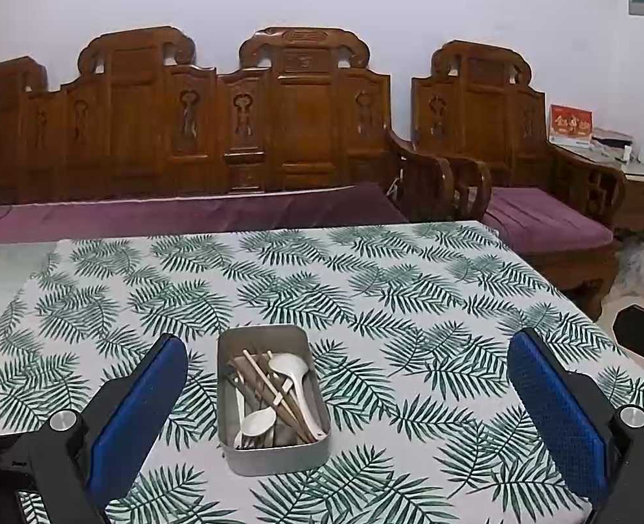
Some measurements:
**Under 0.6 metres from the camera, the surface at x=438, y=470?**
Yes.

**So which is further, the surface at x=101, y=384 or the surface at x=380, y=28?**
The surface at x=380, y=28.

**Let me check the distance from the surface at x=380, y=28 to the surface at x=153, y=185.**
1.13 metres.

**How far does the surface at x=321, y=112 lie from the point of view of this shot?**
1.51 metres.

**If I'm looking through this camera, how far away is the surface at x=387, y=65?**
1.51 metres.

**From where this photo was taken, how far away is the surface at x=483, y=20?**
1.45 metres.

